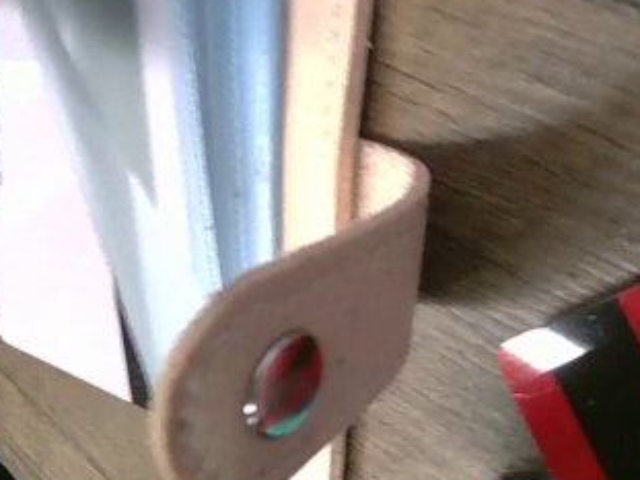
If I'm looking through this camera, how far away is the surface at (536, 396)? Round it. 9 centimetres
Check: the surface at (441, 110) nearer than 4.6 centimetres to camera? nope
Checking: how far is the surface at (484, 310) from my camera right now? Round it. 10 centimetres
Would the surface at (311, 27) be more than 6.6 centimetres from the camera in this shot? yep
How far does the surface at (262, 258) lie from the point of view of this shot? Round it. 11 centimetres
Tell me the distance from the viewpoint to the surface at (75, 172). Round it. 14 centimetres
